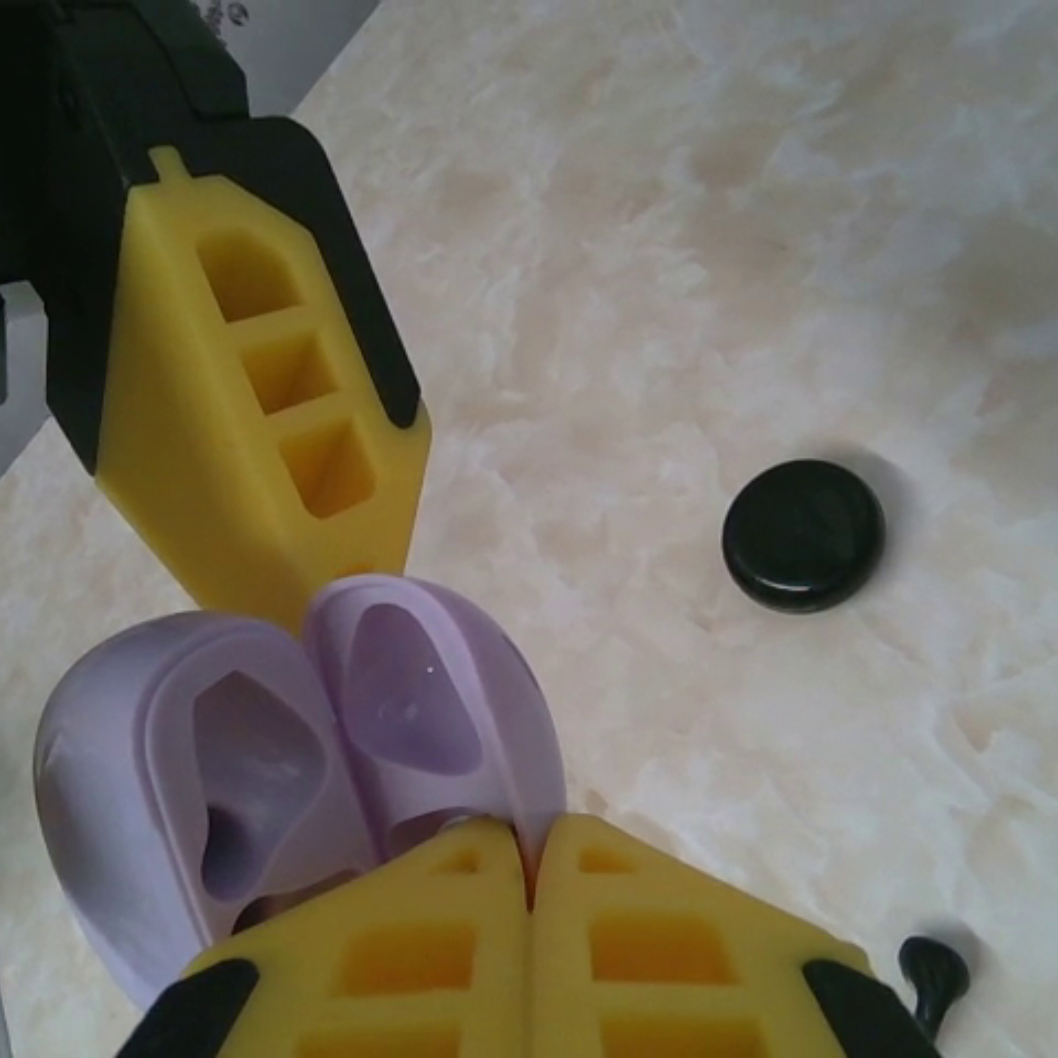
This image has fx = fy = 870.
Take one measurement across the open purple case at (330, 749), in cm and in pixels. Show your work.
Physical span: about 5.1 cm
Endpoints: (48, 849), (532, 679)
Span in pixels = sqrt((532 - 48)^2 + (849 - 679)^2) = 513 px
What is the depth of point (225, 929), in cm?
7.7
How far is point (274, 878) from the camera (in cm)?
8.3
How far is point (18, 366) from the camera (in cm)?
64.1
